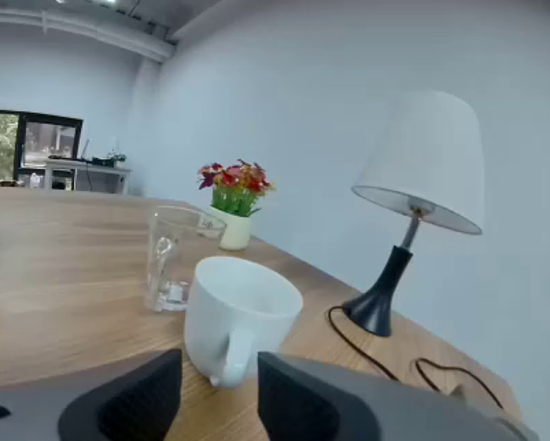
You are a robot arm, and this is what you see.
Q1. From where the camera sits, does pixel <100, 291> lie nearer than pixel <189, 164>?
A1. Yes

Q2. What's the distance between pixel <189, 164> and pixel <236, 422>? [centimetres] Just the number.
A2. 194.5

Q3. Which lies at the greater depth: pixel <236, 422> or pixel <77, 99>?
A3. pixel <77, 99>

Q4. Between pixel <159, 102> and pixel <317, 241>, which is at greater depth?
A4. pixel <159, 102>

Q5. Tell me how far into the scene pixel <257, 261> sits, measured from the camera. [centimetres] Just the number.
A5. 42.8

